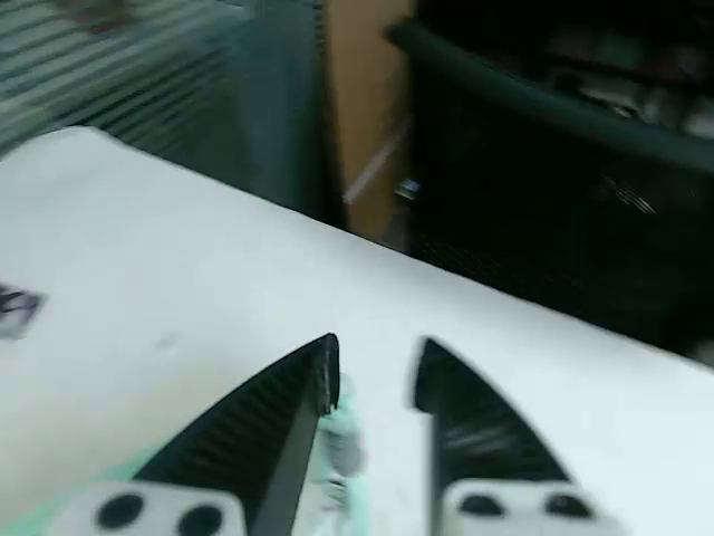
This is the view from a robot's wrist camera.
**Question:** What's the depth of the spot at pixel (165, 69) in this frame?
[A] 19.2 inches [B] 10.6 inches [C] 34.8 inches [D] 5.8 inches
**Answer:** [C] 34.8 inches

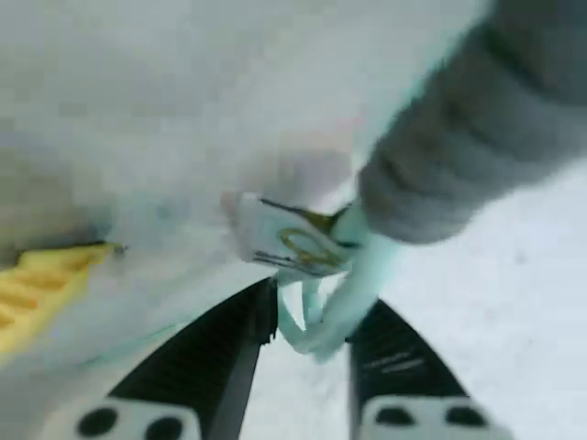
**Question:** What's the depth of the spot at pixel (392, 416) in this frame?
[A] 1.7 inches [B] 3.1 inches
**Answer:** [B] 3.1 inches

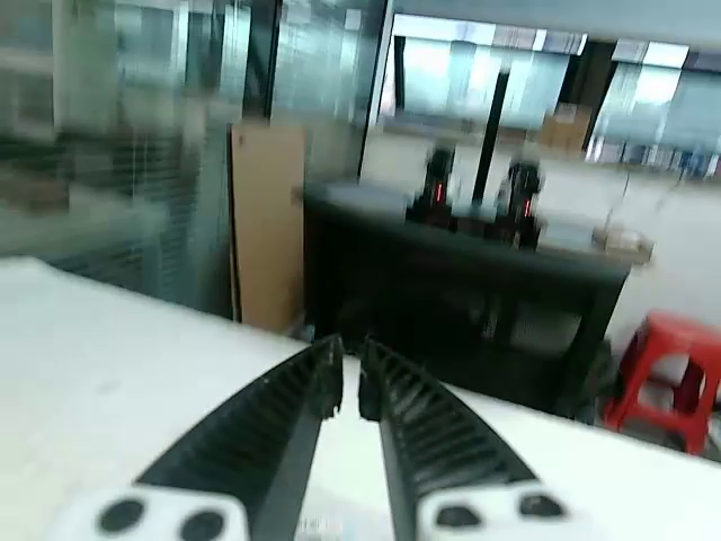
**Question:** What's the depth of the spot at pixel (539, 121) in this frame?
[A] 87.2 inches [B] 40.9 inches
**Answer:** [A] 87.2 inches

